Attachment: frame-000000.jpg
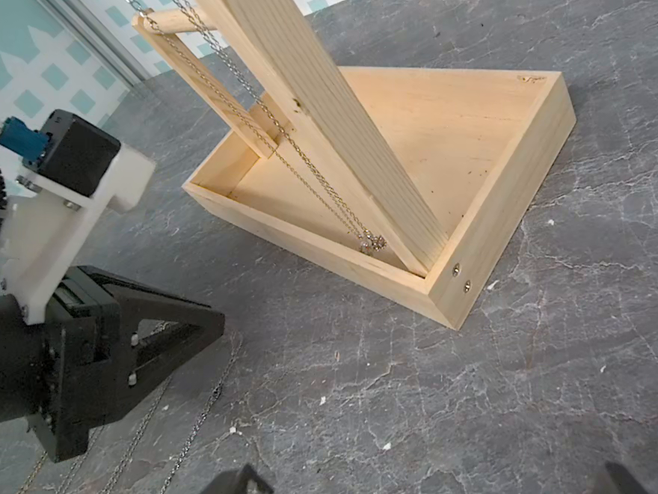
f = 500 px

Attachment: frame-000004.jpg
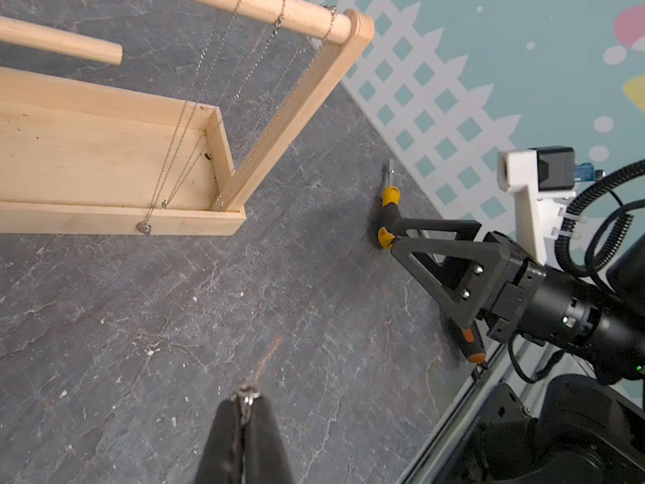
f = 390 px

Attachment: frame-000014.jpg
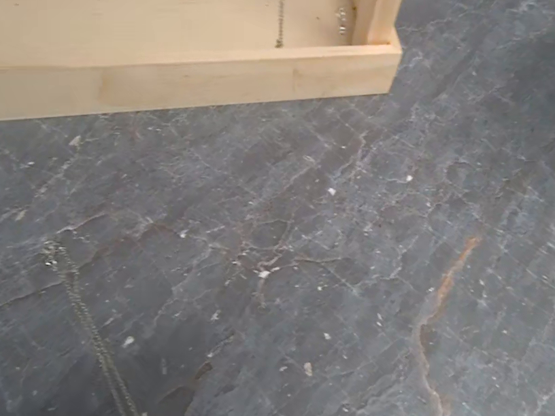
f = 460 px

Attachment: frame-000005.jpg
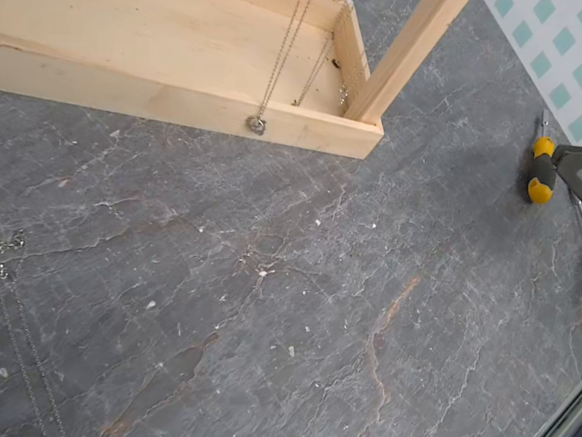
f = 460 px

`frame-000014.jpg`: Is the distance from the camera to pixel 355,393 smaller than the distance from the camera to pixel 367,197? yes
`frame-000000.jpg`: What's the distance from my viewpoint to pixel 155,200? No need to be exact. 59 cm
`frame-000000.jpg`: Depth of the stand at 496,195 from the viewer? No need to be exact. 26 cm
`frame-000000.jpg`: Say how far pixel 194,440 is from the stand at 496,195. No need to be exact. 23 cm
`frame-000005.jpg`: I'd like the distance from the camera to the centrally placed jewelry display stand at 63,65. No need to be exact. 32 cm
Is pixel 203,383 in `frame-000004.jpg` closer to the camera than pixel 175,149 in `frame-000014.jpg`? no
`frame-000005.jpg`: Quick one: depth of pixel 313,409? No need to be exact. 30 cm
